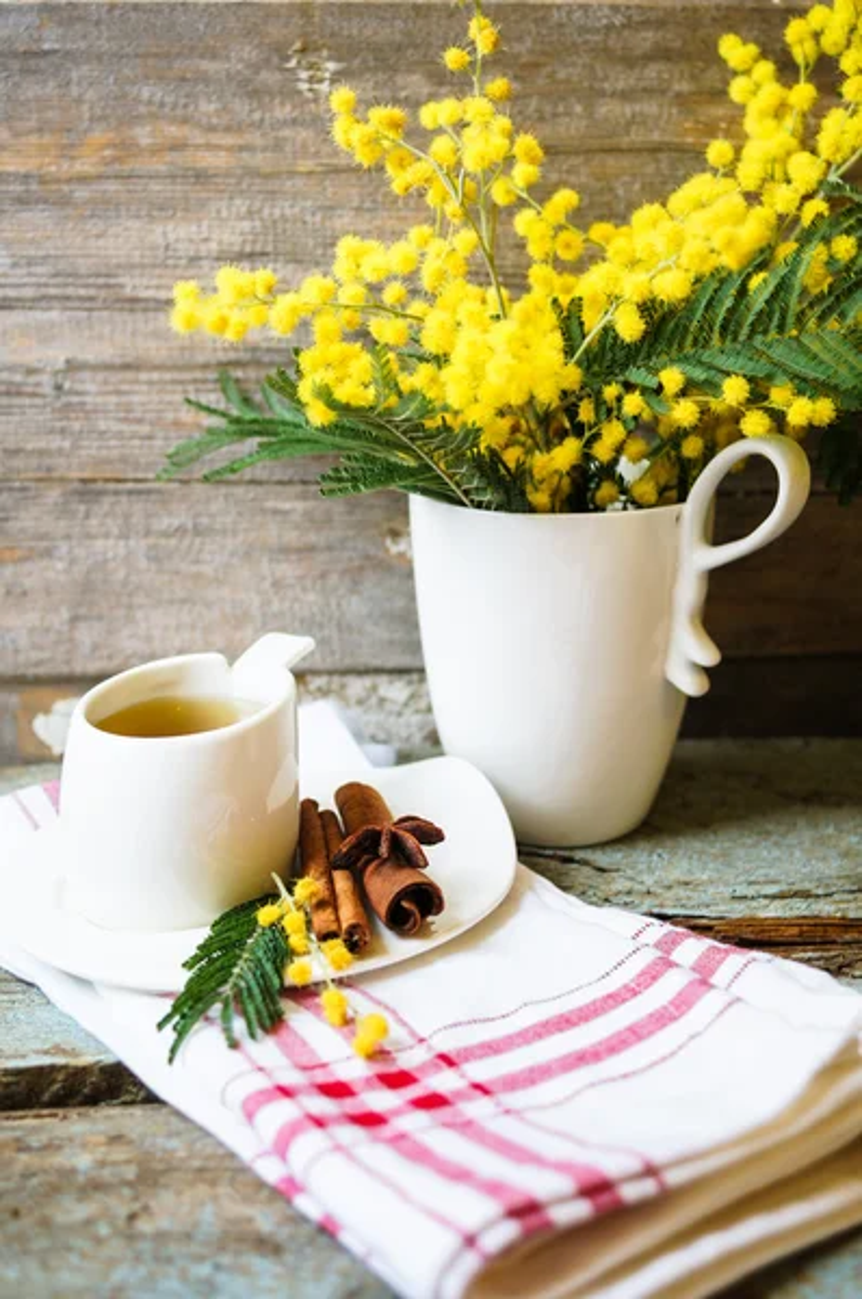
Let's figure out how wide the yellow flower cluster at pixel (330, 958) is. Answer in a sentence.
Side to side, the width of the yellow flower cluster at pixel (330, 958) is about 20 mm.
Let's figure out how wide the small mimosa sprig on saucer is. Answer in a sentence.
Side to side, the width of the small mimosa sprig on saucer is about 45 mm.
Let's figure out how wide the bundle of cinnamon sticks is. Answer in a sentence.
Side to side, the width of the bundle of cinnamon sticks is about 44 mm.
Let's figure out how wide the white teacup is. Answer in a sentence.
Side to side, the width of the white teacup is about 78 mm.
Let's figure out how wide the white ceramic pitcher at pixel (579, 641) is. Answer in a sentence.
Side to side, the width of the white ceramic pitcher at pixel (579, 641) is about 149 mm.
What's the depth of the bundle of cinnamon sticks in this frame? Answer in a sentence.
Relative to the camera, the bundle of cinnamon sticks sits at a depth of 583 mm.
